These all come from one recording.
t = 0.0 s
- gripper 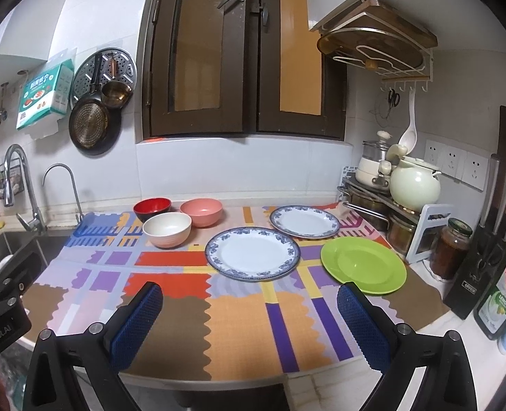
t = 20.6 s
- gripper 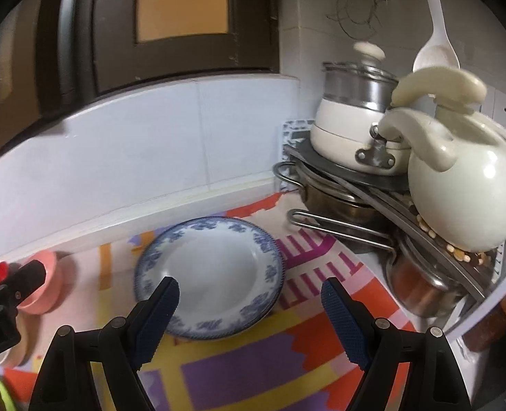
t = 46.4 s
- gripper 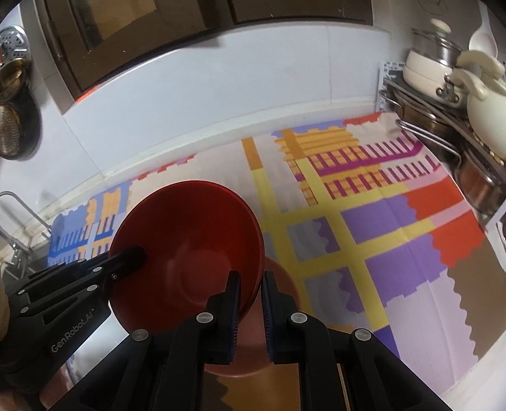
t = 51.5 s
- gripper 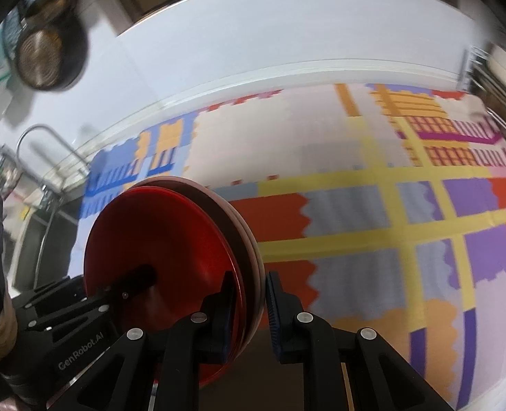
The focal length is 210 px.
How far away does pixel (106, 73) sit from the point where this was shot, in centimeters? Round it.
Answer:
About 30 centimeters
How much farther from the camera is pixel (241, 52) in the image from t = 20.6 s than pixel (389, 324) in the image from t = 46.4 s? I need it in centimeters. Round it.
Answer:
14 centimeters
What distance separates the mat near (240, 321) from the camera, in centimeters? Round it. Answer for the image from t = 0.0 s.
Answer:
About 31 centimeters
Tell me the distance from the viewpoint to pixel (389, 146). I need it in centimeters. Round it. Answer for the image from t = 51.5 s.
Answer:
About 26 centimeters
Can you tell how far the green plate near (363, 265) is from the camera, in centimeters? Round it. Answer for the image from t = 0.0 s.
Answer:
About 44 centimeters
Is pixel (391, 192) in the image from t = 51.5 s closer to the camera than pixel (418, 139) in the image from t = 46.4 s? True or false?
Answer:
True
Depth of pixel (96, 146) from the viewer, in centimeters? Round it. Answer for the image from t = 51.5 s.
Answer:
About 45 centimeters
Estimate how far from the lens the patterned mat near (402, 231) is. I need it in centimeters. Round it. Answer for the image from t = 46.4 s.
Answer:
About 26 centimeters
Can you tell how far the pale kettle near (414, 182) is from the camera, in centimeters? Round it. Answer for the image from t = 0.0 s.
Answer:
About 40 centimeters
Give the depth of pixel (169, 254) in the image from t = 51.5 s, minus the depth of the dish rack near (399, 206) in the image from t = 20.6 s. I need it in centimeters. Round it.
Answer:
-5 centimeters
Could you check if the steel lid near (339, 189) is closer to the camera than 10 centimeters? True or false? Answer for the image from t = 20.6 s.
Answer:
False
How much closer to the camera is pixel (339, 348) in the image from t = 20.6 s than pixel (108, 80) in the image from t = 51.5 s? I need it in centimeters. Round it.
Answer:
13 centimeters
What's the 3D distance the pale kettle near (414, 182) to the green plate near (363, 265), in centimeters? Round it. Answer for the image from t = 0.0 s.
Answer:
About 24 centimeters
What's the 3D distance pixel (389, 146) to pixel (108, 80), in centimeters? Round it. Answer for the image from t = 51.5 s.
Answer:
About 54 centimeters
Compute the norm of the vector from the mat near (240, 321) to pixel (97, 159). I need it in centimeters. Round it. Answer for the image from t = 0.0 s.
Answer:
About 69 centimeters
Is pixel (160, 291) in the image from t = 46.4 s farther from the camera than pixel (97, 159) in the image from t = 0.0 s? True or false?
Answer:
False
